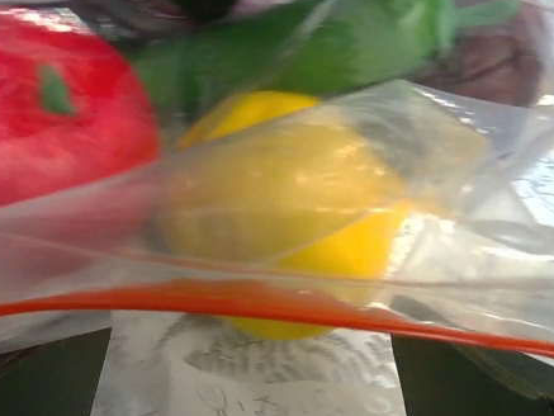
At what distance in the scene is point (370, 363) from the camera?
0.624 ft

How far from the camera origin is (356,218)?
141 millimetres

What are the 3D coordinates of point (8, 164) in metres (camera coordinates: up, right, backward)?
(0.010, -0.064, -0.116)

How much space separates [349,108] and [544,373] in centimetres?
9.1

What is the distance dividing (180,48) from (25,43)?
54 millimetres

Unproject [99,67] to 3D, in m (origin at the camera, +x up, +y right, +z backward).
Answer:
(0.037, -0.047, -0.131)

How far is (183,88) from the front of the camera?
0.535 ft

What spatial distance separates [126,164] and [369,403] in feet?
0.42

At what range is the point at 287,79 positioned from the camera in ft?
0.52

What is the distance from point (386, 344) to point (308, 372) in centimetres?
3.3

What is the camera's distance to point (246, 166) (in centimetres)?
13.7

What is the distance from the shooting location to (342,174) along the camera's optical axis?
141 mm

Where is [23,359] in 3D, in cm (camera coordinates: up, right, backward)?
(-2.9, -4.8, -9.1)

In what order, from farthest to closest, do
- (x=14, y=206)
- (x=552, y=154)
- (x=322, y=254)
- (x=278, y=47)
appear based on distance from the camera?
1. (x=552, y=154)
2. (x=278, y=47)
3. (x=322, y=254)
4. (x=14, y=206)

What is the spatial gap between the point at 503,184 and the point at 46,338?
194 millimetres

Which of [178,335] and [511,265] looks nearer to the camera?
[178,335]

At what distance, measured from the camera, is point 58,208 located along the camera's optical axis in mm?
120

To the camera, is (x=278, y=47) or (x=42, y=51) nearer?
(x=42, y=51)

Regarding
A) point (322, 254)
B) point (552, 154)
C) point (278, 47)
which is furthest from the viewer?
point (552, 154)

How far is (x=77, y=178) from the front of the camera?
0.12m

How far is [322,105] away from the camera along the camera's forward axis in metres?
0.15

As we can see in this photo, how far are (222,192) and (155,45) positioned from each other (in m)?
0.07
